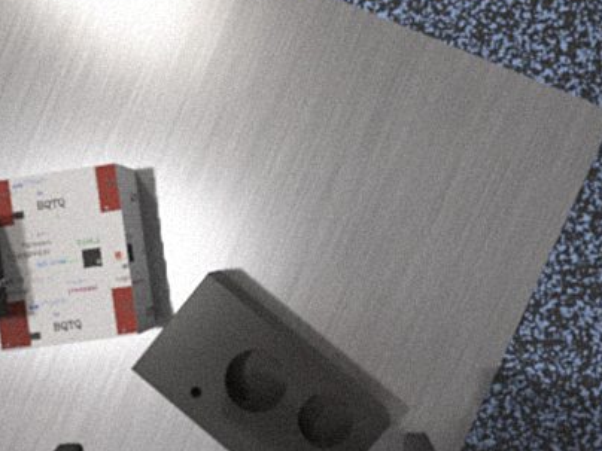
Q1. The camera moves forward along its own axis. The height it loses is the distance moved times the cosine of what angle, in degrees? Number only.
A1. 6

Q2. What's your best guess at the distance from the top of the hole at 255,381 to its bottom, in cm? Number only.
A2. 1.0

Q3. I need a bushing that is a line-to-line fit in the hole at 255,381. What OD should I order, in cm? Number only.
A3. 2.8

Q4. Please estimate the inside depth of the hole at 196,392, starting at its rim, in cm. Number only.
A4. 0.5

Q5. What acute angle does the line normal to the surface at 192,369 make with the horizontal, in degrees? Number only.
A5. 90

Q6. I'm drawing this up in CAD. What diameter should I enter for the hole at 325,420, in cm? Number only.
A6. 2.4

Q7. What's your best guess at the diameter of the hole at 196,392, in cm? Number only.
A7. 0.5

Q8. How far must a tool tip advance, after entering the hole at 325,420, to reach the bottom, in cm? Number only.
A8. 0.8

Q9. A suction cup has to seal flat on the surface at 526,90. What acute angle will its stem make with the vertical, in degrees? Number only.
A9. 0

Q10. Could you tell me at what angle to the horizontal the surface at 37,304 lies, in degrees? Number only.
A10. 0

